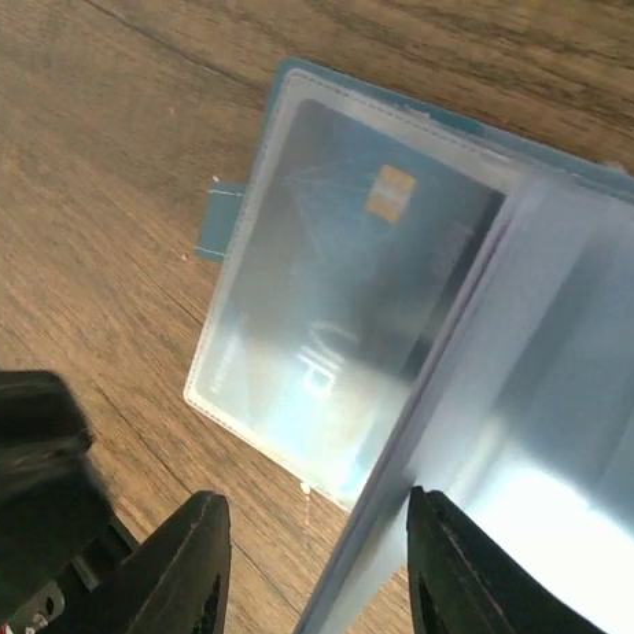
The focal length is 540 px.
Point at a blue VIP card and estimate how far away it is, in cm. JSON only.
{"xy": [368, 213], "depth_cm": 11.8}
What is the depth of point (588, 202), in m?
0.097
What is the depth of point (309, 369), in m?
0.133
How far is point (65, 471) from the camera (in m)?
0.063
